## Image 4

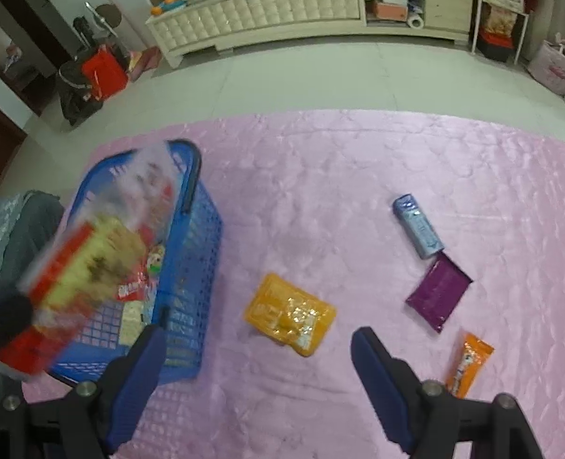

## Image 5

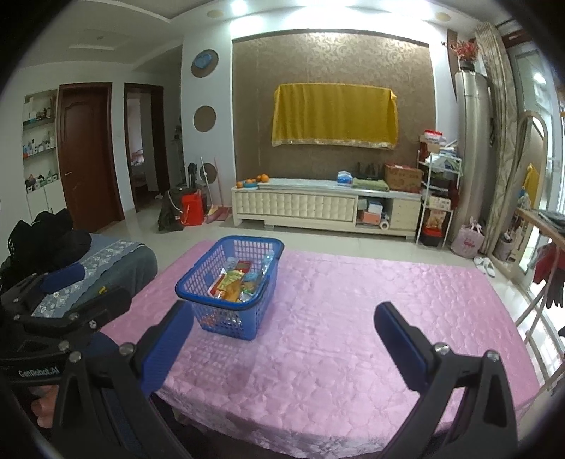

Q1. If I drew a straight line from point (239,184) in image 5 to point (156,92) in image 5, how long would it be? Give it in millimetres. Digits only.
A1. 2573

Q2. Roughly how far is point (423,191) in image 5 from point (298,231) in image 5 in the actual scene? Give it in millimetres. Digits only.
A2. 1110

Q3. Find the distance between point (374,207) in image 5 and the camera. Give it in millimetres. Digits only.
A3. 1615

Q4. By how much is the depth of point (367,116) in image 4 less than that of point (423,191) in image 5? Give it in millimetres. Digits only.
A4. 1070

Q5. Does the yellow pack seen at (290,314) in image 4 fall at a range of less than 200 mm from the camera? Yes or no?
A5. No

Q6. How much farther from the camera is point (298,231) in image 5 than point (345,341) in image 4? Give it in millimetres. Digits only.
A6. 1548

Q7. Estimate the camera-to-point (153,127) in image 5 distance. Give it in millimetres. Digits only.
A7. 2710

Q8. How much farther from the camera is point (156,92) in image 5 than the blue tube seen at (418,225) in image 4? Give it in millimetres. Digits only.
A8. 2154

